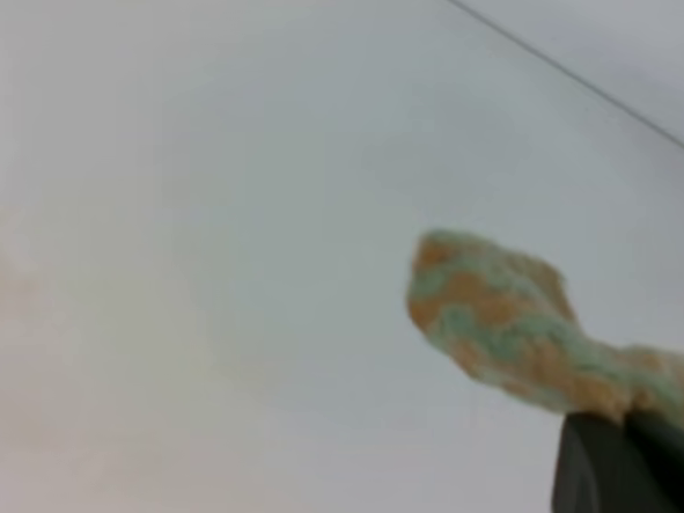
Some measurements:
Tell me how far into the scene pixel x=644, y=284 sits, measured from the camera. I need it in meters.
0.383 m
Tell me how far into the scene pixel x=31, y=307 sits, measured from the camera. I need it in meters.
0.382 m
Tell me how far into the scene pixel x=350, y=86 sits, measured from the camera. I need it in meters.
0.426 m
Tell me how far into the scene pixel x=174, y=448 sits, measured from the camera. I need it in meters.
0.357 m
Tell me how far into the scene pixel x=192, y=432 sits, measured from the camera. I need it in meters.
0.360 m
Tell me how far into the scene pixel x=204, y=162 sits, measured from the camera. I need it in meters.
0.410 m
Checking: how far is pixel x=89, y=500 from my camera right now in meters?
0.349 m
